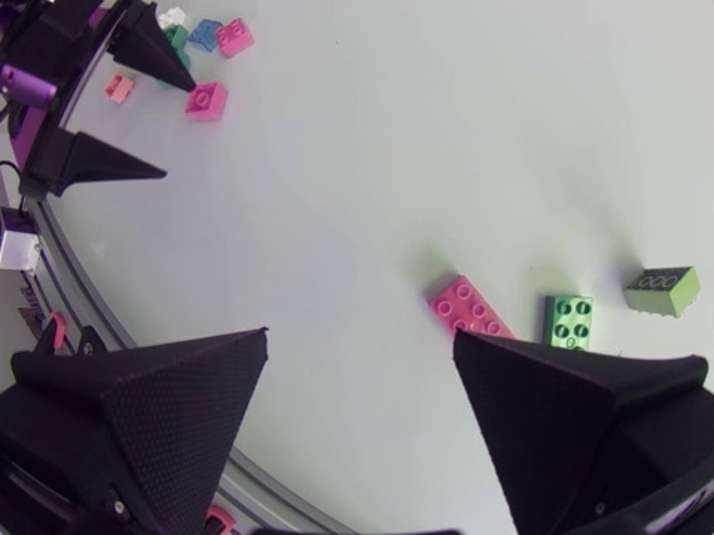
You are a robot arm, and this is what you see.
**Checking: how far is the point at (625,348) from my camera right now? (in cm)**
20.1 cm

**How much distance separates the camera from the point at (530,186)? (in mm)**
221 mm

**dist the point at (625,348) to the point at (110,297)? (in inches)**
19.4 in

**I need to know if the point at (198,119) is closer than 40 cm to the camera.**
yes

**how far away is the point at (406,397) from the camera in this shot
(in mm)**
236 mm

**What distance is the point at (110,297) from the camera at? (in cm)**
29.9 cm

